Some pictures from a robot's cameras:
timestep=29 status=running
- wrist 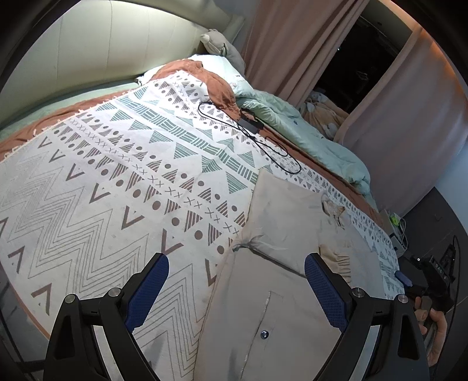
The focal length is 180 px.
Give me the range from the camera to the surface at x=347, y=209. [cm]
76.2 centimeters
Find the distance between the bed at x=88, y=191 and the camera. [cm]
24.2 centimeters
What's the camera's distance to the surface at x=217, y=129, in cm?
61.2 centimeters
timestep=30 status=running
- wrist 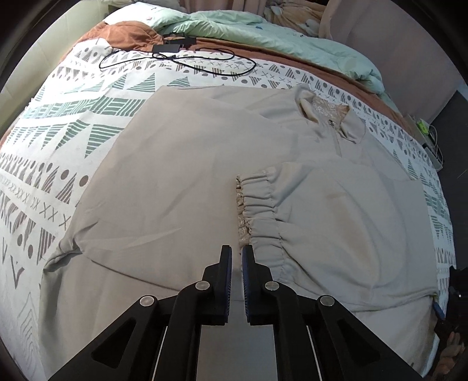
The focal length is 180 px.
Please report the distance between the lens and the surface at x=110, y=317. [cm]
10.9 centimeters
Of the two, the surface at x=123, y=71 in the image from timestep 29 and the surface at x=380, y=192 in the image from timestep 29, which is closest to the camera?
the surface at x=123, y=71 in the image from timestep 29
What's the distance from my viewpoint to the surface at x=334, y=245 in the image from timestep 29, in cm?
49.2 centimeters
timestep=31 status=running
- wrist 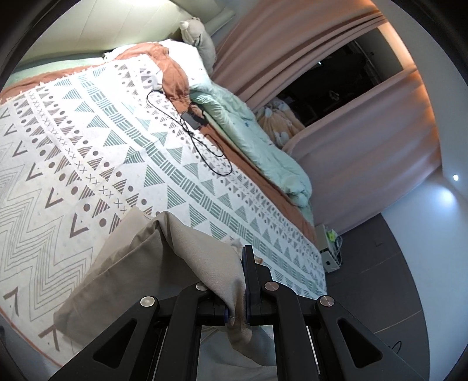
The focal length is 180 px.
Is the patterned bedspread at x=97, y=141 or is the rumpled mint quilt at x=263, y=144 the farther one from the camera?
the rumpled mint quilt
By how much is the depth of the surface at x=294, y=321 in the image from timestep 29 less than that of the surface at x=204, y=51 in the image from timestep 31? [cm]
64.0 centimeters
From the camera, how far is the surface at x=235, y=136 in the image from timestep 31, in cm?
100.9 centimeters
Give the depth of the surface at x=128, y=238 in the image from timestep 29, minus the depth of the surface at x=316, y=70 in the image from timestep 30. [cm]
-23.7 centimeters
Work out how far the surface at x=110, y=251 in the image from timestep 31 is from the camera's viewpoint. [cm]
24.9 centimeters
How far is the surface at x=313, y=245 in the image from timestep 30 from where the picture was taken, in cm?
17.7 centimeters
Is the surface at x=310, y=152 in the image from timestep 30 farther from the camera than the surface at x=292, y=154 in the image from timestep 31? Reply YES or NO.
NO
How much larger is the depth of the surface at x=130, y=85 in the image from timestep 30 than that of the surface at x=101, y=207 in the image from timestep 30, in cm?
12.4 centimeters
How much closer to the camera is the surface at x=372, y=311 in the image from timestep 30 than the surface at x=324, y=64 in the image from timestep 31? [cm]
109.2 centimeters
